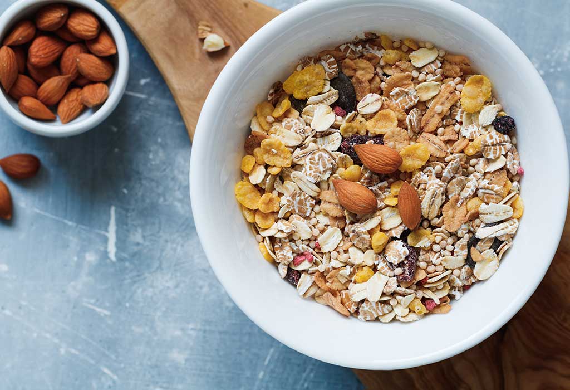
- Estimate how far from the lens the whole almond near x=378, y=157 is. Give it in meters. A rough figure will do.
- 0.39 meters
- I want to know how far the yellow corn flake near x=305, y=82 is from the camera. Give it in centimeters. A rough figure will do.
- 41 centimeters
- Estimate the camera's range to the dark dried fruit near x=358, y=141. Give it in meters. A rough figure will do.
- 0.40 meters
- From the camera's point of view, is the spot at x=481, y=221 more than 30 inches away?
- no
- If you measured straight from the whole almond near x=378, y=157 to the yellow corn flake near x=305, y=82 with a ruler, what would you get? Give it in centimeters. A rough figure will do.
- 5 centimeters
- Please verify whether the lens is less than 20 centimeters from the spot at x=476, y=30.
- no
